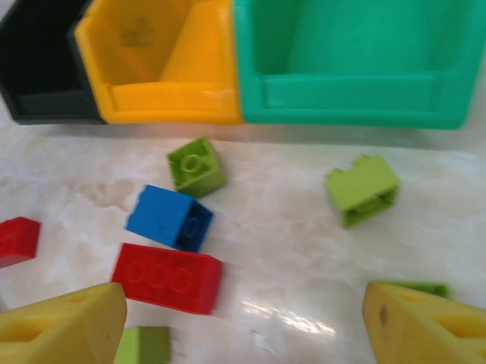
Of the lime green brick at 194,163 and the green container at 343,62, which would the gripper's fingertips have to travel farther to reach?
The green container
The green container at 343,62 stays put; if you carried the blue brick at 165,216 there, would you move it right or left across the image?
Right
Would the gripper's fingertips be past the blue brick at 165,216 after a 2 inches push forward? True or false?
False
Looking at the frame, which way is the green container at 343,62 from the blue brick at 165,216, up or down?
Up
